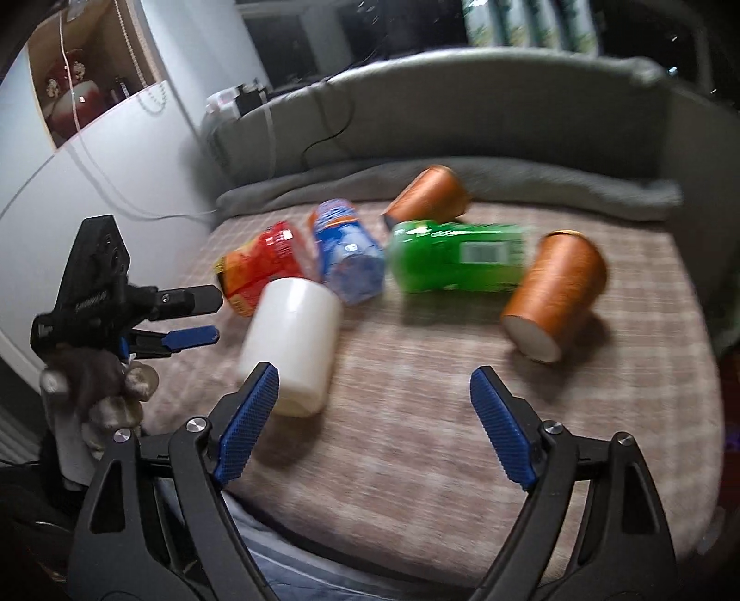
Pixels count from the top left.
### Would the claim 'the cream-white plastic cup at (296, 322) sits to the left of the green bottle at (430, 255) from the camera's view' be a mistake?
no

### Which direction would be a mistaken instruction for sliding from the cream-white plastic cup at (296, 322) over to the green bottle at (430, 255) in this image, right or left?
left

